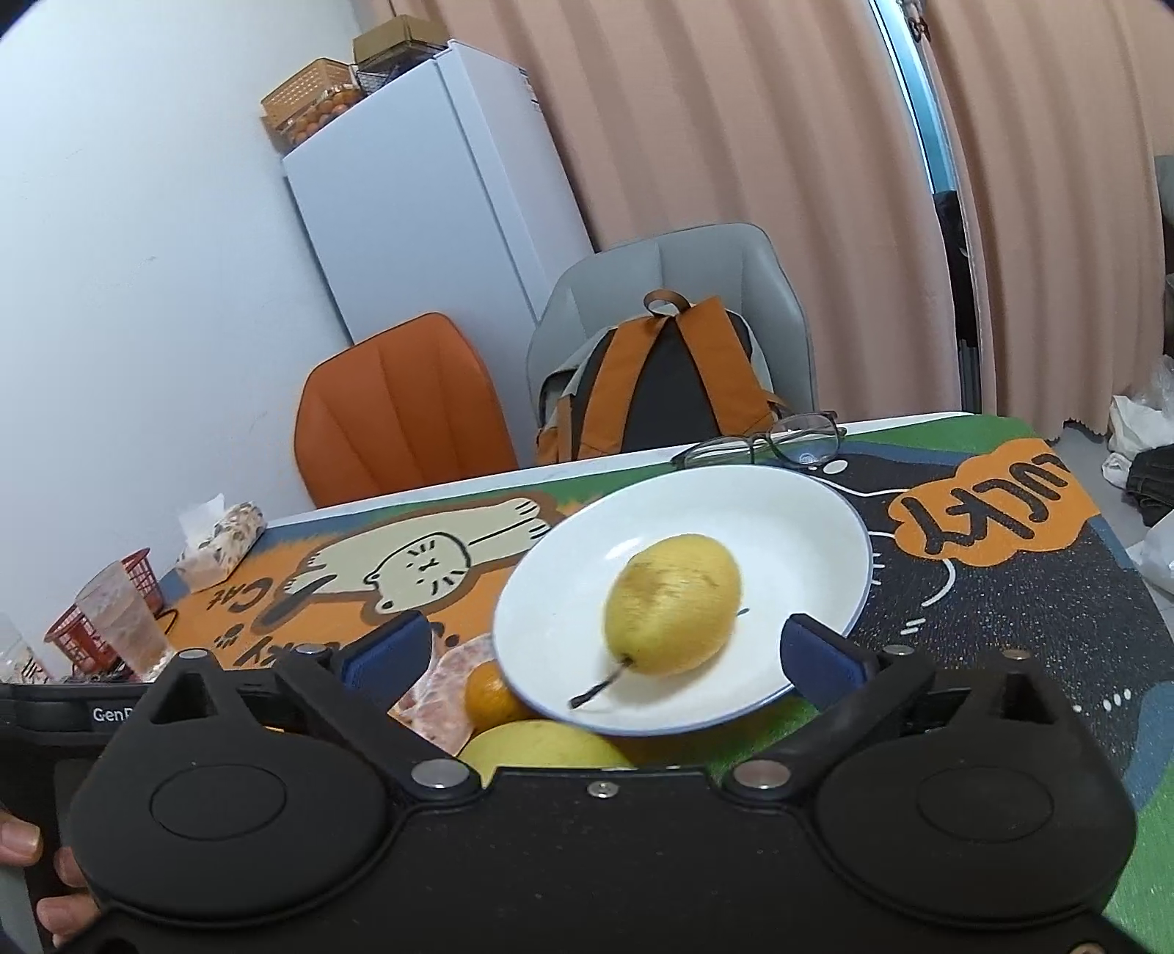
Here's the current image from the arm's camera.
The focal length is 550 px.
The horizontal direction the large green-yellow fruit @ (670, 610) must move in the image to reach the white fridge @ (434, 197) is left.
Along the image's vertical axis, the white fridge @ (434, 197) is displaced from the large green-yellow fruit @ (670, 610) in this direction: up.
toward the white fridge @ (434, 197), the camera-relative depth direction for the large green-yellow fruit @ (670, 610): farther
